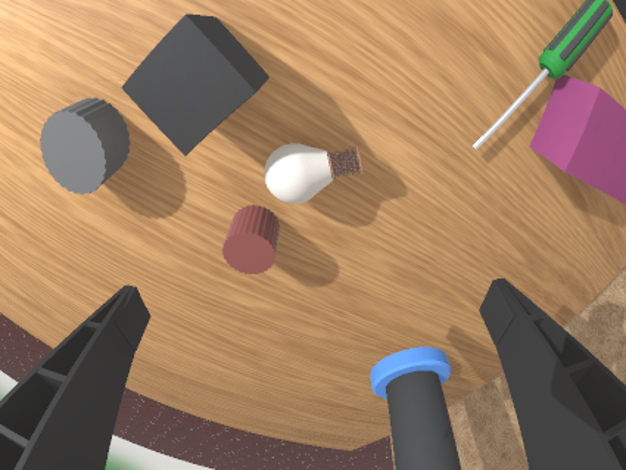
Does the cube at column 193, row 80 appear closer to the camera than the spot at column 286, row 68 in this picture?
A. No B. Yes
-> B.
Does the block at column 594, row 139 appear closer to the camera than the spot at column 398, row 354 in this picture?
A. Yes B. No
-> A.
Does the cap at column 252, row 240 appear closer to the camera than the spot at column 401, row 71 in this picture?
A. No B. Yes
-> A.
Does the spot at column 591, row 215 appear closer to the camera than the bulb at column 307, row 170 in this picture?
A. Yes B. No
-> B.
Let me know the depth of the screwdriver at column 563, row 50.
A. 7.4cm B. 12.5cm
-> B.
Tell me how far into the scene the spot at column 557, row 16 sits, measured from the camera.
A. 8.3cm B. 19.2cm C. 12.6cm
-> C.
